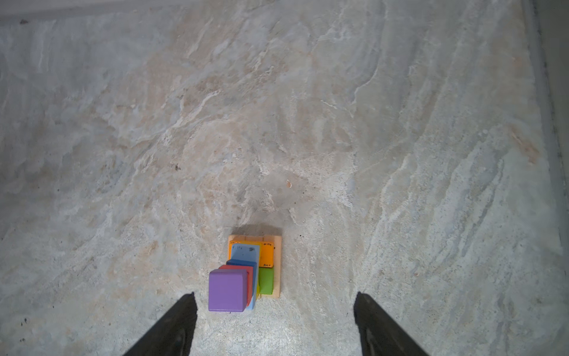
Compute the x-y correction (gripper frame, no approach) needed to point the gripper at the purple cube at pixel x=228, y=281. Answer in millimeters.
37 left and 49 down

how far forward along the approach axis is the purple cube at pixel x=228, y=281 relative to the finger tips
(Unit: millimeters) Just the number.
57

